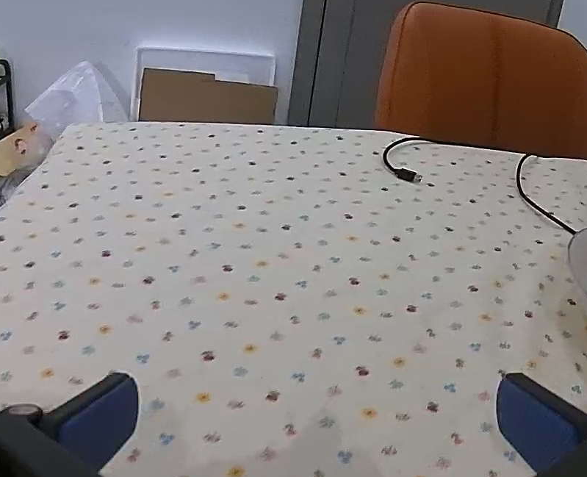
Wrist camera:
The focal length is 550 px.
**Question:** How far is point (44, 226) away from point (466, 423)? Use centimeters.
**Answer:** 33.4 cm

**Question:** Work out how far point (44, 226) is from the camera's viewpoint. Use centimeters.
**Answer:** 39.9 cm

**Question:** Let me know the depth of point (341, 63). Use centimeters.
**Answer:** 174.8 cm

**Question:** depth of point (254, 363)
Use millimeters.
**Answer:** 306 mm

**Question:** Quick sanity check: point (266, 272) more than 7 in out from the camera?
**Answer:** yes

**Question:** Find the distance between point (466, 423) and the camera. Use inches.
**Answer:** 11.0 in

